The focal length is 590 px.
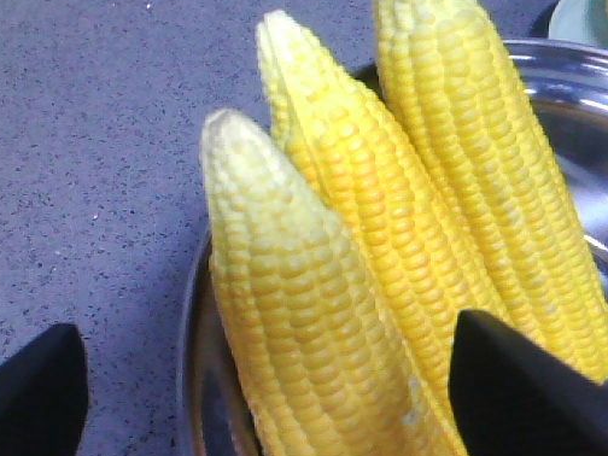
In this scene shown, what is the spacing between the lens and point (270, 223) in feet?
0.464

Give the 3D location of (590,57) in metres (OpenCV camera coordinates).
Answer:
(0.109, -0.065, 0.237)

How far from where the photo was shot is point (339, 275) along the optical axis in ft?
0.479

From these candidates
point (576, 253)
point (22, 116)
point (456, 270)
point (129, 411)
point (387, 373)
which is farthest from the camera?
point (22, 116)

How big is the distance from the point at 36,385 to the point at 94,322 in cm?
21.4

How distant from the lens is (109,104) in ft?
1.206

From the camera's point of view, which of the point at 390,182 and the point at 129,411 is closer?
the point at 390,182

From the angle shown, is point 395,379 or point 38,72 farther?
point 38,72

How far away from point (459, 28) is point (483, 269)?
75mm

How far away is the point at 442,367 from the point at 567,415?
10.3cm

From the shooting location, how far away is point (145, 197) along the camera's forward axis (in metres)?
0.337

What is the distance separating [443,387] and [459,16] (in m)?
0.113

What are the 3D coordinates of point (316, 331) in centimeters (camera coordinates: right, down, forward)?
(0.3, 2.5, 14.5)

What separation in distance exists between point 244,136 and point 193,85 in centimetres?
26.0

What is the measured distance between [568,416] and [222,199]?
86 mm

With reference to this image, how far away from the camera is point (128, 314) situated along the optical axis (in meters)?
0.303

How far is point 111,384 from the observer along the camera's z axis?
28.4 cm

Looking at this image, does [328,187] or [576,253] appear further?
[576,253]

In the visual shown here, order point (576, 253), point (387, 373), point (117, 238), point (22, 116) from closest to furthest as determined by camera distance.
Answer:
point (387, 373), point (576, 253), point (117, 238), point (22, 116)

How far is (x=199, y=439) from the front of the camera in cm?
15.5

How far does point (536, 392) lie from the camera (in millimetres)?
93

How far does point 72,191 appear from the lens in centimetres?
33.4

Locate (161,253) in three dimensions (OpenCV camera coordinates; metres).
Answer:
(-0.078, 0.014, 0.321)
